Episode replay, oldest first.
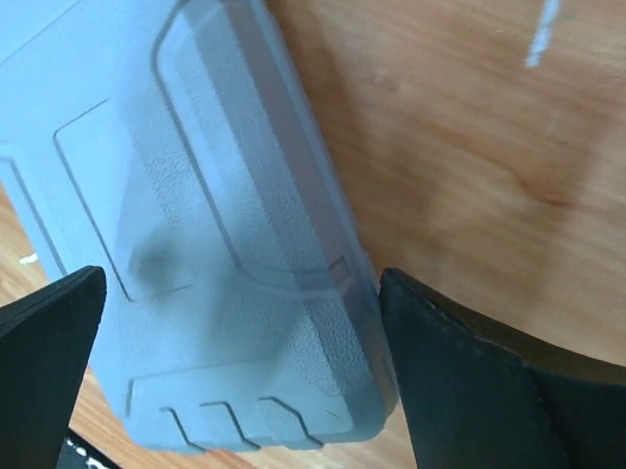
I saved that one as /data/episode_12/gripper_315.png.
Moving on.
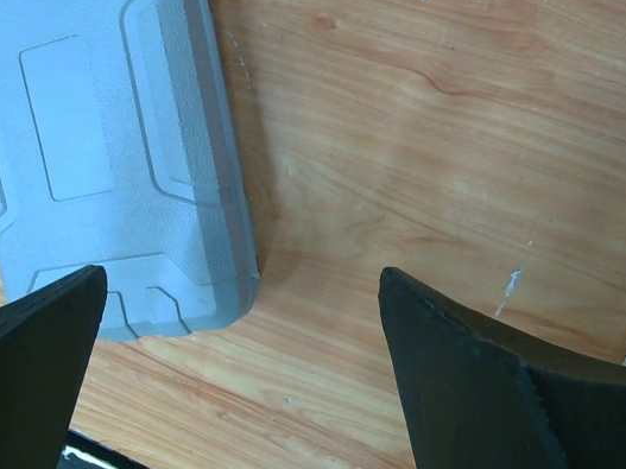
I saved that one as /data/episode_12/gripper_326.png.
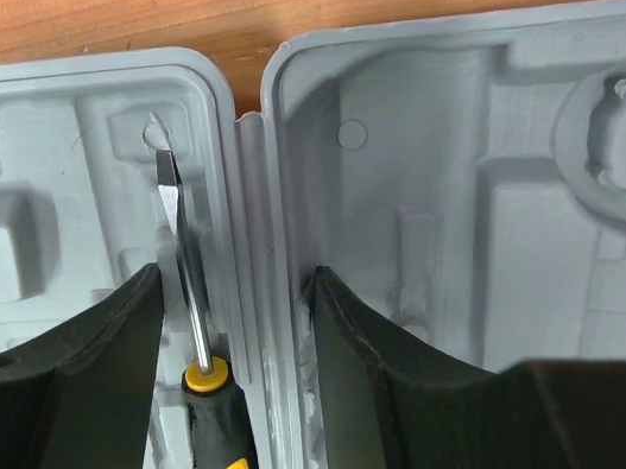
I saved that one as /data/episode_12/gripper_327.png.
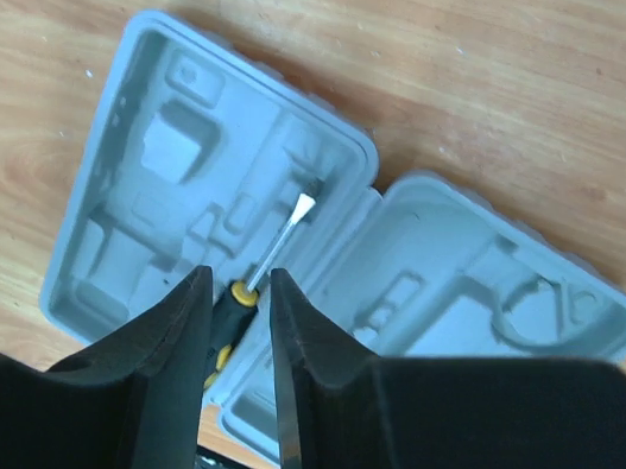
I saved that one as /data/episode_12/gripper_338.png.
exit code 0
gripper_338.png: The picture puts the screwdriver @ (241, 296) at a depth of 23.8cm.
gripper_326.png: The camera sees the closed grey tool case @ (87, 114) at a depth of 19.0cm.
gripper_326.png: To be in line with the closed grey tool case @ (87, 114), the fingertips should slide 6.5cm left.
